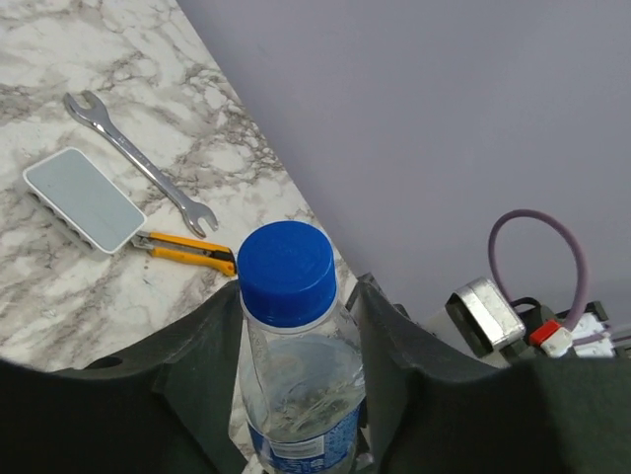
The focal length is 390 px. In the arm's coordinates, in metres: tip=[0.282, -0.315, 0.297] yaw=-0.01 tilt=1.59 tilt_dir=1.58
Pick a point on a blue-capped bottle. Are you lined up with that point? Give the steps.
Blue-capped bottle: pixel (301, 372)
Going straight down, the gripper lands at: (25, 430)
Gap right in the image ≈ 0.021 m
Gap up in the image ≈ -0.020 m (measured parallel to the ground, though from here the point appears above the landing spot)
Image right, in the arm's axes = (cos(yaw), sin(yaw)) = (cos(-0.01), sin(-0.01)) = (1.000, -0.010)
Image up, in the arm's axes = (-sin(yaw), cos(yaw)) = (0.010, 1.000)
Move = gap right × image right + gap up × image up = 0.021 × (1.000, -0.010) + (-0.020) × (0.010, 1.000) = (0.021, -0.020) m
Target = tip + move = (0.282, -0.315) + (0.021, -0.020) = (0.303, -0.335) m
Distance to move = √(0.021² + (-0.020)²) = 0.029 m
Lined up (within 0.02 m)? 0.029 ≥ 0.02, so no
